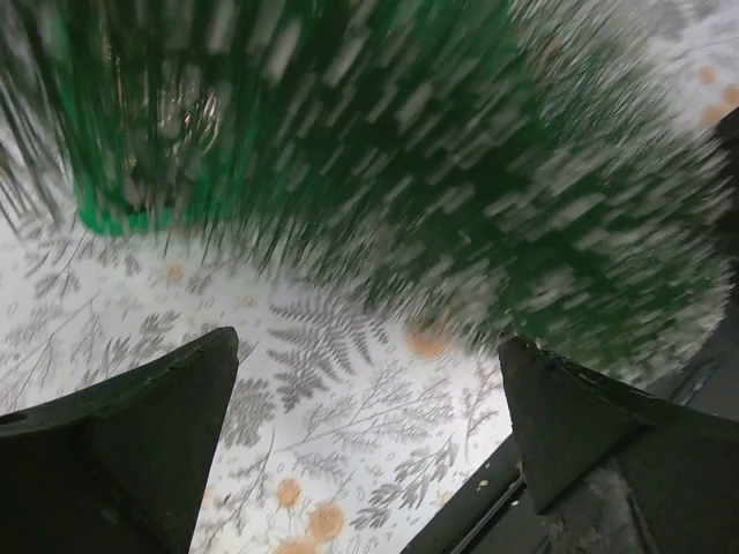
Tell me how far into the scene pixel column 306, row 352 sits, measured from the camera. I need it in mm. 383 millimeters
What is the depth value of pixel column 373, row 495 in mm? 373 millimeters
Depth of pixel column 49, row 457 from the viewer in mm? 63 millimeters
